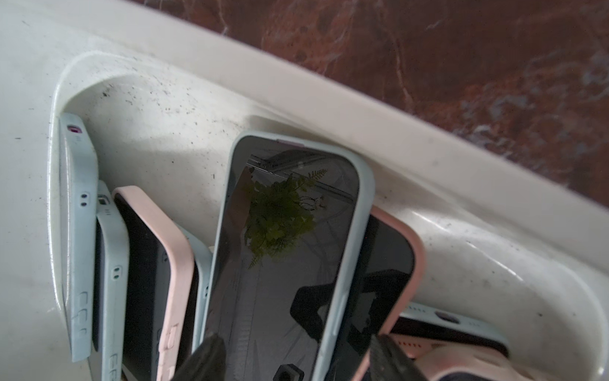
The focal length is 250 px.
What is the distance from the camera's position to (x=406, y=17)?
0.364ft

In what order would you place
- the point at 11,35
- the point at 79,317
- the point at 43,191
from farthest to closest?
the point at 43,191
the point at 79,317
the point at 11,35

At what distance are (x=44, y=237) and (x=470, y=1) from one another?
307 mm

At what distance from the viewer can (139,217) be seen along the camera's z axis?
0.436 feet

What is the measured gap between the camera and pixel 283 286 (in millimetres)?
106

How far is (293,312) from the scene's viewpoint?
0.340 ft

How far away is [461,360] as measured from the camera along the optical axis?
0.099 metres

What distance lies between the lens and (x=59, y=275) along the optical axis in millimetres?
203

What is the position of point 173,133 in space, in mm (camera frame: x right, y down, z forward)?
(-80, -32, 152)

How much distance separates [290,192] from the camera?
0.332ft

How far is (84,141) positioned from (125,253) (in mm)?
60

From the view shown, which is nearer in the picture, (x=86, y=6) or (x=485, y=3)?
(x=86, y=6)

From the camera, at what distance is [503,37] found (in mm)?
105

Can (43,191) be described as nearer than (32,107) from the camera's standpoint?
No

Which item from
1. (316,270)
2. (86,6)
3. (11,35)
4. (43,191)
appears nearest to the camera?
(86,6)

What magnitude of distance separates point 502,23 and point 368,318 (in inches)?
4.72

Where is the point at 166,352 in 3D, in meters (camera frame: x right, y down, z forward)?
(-0.080, 0.088, 0.139)

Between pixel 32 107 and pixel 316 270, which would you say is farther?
pixel 32 107

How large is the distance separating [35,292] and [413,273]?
0.282 m

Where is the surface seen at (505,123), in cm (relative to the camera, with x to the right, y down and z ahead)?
(8.5, -2.6, 11.1)

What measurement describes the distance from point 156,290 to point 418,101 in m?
0.159

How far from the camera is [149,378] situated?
0.154 metres

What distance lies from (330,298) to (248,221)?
0.161ft
